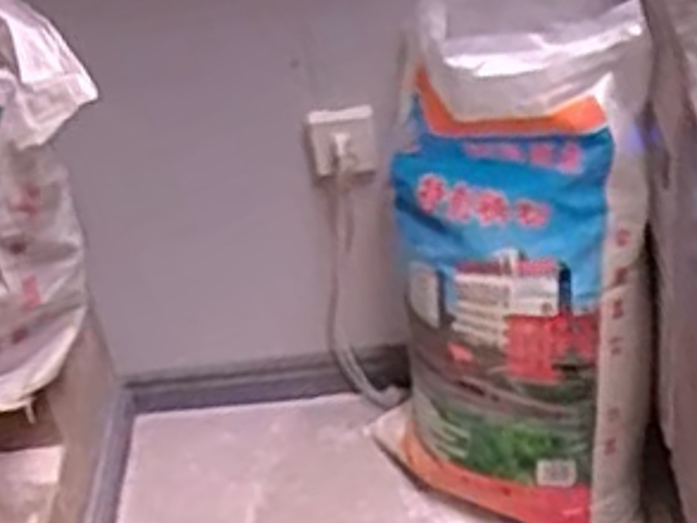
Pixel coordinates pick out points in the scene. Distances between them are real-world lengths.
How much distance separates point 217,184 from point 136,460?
47.8cm

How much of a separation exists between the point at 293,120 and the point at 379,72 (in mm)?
149

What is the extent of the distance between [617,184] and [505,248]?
0.170 metres

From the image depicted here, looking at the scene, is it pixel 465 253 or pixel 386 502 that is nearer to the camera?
pixel 465 253

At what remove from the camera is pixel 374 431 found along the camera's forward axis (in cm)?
207.1

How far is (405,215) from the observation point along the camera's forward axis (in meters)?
1.855

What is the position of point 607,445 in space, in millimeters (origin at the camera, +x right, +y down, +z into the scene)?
(347, 248, 1780)

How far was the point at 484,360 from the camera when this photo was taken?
1.788 meters

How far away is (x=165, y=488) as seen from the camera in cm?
207.1

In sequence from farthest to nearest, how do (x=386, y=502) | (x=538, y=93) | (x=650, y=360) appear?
(x=386, y=502)
(x=650, y=360)
(x=538, y=93)

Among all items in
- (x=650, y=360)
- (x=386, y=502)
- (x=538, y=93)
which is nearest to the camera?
(x=538, y=93)

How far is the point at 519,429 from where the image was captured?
1.768 metres

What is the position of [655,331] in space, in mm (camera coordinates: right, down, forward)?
(396, 91, 1713)

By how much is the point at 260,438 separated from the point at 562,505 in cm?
52.2

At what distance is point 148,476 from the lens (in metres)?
2.084

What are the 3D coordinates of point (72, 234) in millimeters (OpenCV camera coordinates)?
(-319, -32, 1600)

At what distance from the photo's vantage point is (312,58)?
179.6cm

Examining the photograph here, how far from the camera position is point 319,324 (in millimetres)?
2084

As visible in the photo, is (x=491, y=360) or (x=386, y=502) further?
(x=386, y=502)

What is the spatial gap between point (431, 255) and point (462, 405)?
208 mm

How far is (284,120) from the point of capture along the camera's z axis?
186.1 centimetres

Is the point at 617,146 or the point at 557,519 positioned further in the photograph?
the point at 557,519

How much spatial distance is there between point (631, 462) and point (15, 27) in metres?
0.955
